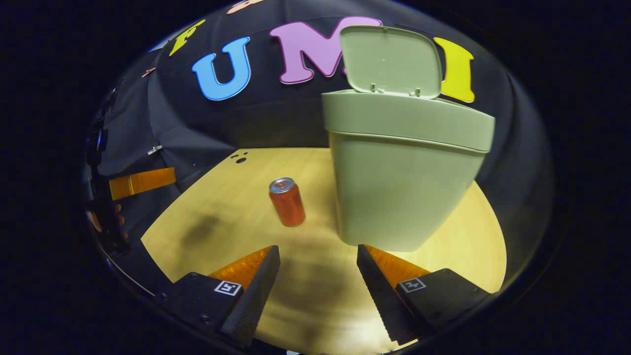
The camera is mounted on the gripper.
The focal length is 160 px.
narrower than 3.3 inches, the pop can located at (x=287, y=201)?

yes

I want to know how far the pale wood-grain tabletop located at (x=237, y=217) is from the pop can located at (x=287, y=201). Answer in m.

0.196 metres

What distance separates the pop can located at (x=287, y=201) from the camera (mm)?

300 millimetres

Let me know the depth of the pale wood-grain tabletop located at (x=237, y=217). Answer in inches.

15.4 inches

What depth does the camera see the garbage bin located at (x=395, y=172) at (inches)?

5.9 inches

